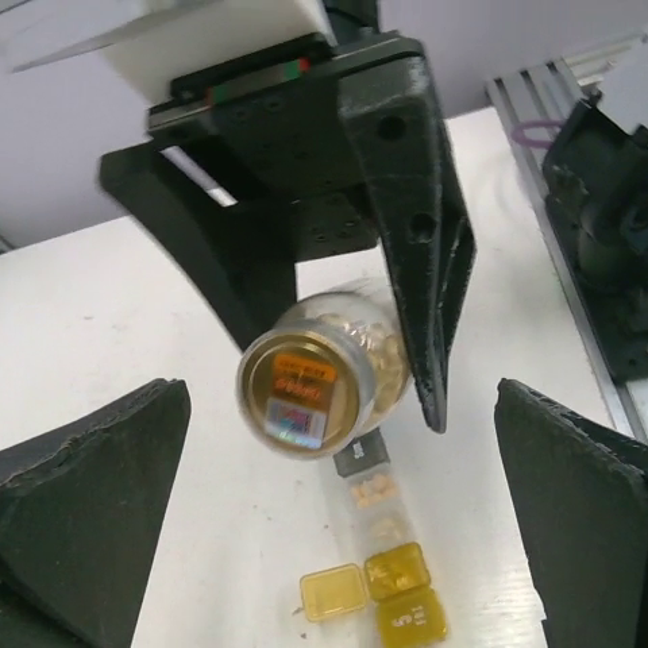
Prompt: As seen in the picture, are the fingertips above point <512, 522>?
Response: yes

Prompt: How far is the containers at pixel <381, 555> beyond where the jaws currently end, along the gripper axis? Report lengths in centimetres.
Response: ~2.6 centimetres

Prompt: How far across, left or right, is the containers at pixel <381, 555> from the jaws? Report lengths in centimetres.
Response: 2.8 centimetres to the right

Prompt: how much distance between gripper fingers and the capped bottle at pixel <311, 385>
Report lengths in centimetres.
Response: ~0.8 centimetres

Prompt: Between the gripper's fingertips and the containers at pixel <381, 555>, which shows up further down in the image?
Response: the containers at pixel <381, 555>

